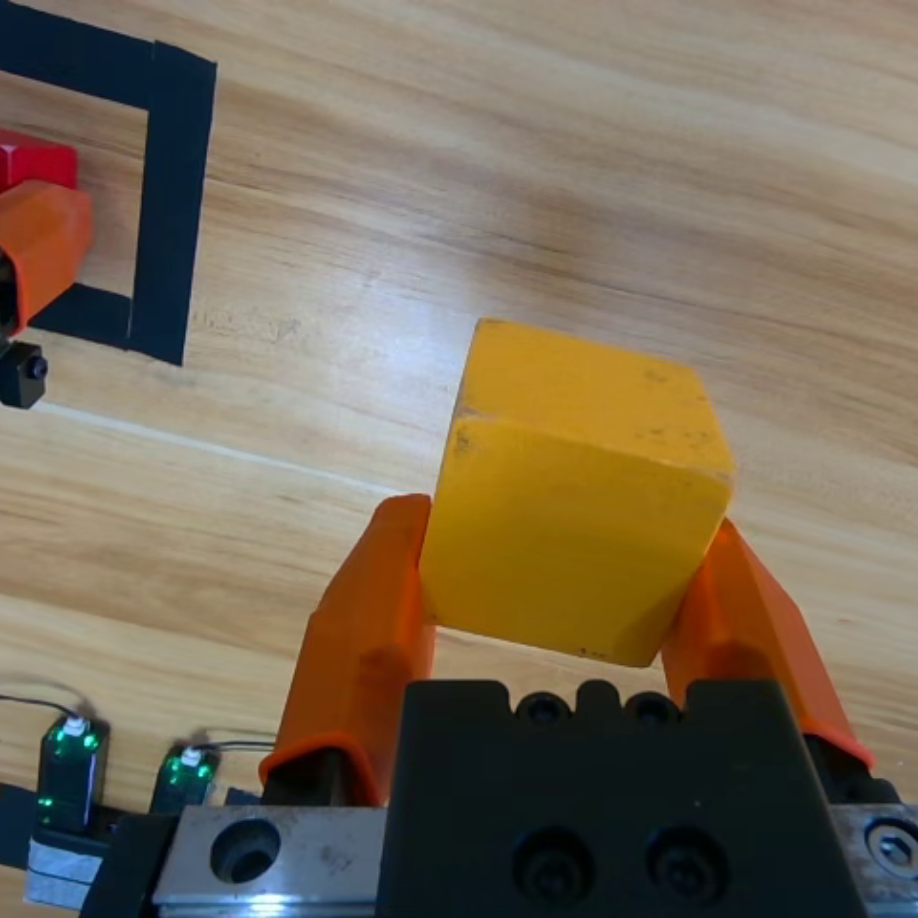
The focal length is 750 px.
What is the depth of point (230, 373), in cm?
27.4
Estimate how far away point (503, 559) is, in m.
0.119
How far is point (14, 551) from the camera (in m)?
0.304
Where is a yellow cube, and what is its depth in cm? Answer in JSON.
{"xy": [586, 482], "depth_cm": 11.1}
